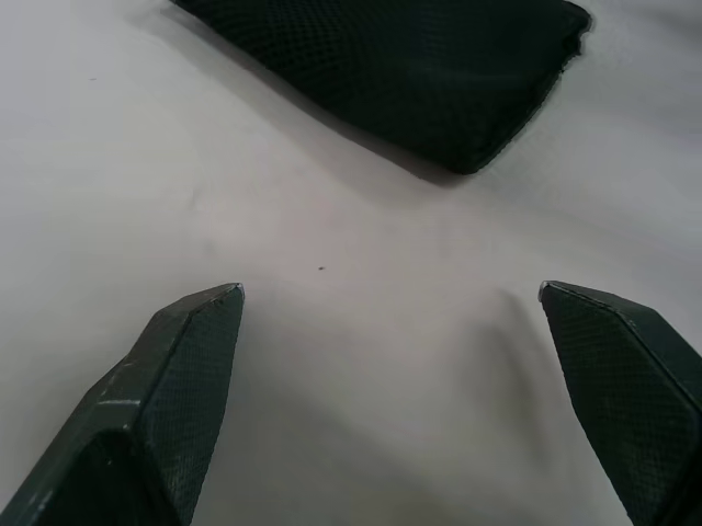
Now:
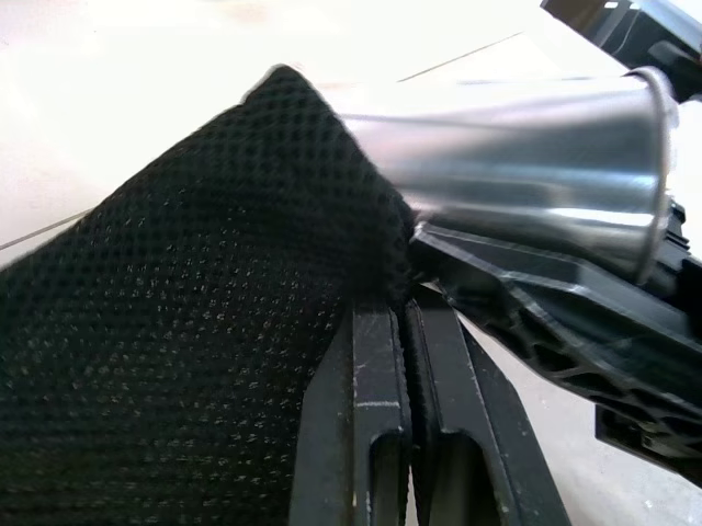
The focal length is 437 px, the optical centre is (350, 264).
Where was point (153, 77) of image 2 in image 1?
out of view
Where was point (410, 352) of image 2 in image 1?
on the gripper
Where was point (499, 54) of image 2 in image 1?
out of view
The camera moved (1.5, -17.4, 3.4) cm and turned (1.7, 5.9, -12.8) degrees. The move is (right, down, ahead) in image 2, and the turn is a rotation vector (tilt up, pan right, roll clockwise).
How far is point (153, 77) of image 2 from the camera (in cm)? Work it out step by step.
In image 1: out of view, so can't triangulate
Depth by eye ~ 23.0 cm
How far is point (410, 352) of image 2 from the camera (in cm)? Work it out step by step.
In image 1: it moves with the camera, so can't triangulate
Depth by eye ~ 6.7 cm
